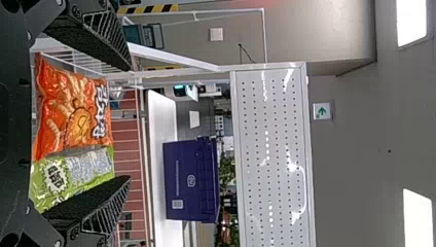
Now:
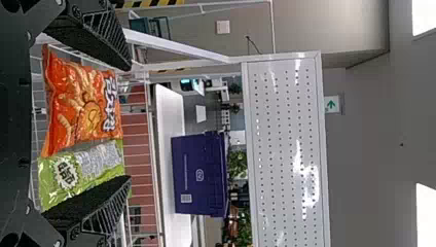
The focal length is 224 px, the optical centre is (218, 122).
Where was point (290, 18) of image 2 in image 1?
[281, 26]
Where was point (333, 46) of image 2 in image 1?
[323, 55]
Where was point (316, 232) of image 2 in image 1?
[302, 236]
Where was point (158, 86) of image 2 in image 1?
[151, 93]
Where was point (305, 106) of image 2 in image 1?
[291, 114]
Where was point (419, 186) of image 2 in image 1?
[405, 191]
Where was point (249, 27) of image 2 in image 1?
[241, 35]
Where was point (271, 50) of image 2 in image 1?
[263, 58]
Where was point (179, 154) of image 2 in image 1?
[171, 160]
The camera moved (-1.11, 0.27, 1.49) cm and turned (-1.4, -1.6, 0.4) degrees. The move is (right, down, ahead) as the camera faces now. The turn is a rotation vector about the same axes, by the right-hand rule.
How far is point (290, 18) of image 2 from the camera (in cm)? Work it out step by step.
Match in image 1: (281, 26)
Lens distortion: small
Without the rotation = (281, 26) rotated by (1.4, 1.6, -0.4) degrees = (288, 18)
Disparity in x = 288 − 290 = -2 px, too small to triangulate
Depth by eye ≈ 209.8 cm
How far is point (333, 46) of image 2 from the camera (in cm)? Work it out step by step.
Match in image 1: (323, 55)
Lens distortion: small
Without the rotation = (323, 55) rotated by (1.4, 1.6, -0.4) degrees = (331, 47)
Disparity in x = 331 − 333 = -2 px, too small to triangulate
Depth by eye ≈ 207.9 cm
